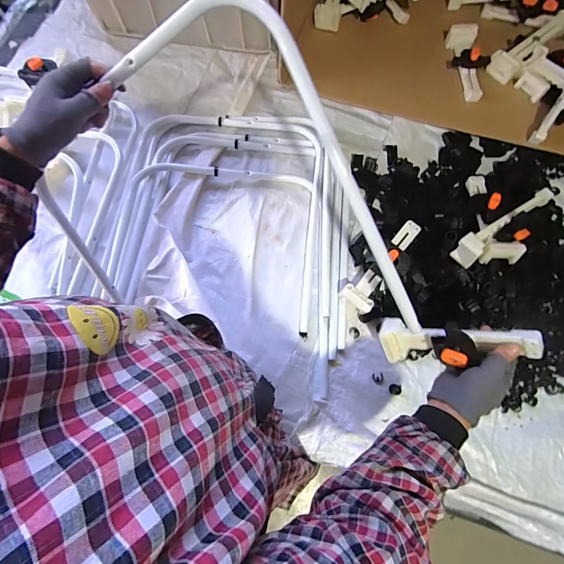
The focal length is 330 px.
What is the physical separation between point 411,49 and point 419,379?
834 mm

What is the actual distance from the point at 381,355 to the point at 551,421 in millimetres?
313

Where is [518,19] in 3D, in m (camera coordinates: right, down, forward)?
(0.615, -0.684, 0.859)

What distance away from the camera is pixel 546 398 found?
0.60 metres

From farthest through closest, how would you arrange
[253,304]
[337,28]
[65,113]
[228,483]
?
[337,28] → [253,304] → [65,113] → [228,483]

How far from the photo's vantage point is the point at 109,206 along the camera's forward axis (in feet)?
2.31

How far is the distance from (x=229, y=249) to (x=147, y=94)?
1.544 feet

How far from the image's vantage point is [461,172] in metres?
0.72

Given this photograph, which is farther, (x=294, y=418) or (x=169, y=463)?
(x=294, y=418)

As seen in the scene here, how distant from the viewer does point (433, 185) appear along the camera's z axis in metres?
0.71

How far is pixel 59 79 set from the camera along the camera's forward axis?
0.37 m

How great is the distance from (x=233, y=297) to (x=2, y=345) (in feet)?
1.68

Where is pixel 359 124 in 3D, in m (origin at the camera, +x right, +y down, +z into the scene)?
(0.183, -0.370, 0.775)

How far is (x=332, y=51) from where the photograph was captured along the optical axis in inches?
34.50

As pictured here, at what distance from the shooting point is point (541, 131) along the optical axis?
0.71 metres

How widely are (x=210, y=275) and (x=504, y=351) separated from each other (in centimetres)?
50.5

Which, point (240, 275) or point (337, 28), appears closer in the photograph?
point (240, 275)

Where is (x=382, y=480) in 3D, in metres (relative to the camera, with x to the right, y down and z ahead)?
(0.105, 0.208, 0.345)

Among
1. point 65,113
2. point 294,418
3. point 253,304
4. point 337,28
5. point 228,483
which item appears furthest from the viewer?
point 337,28

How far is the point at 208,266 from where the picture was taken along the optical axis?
67.4 centimetres

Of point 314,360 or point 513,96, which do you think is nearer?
point 314,360

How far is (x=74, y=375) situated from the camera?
176mm

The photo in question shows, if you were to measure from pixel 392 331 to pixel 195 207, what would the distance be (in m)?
0.48
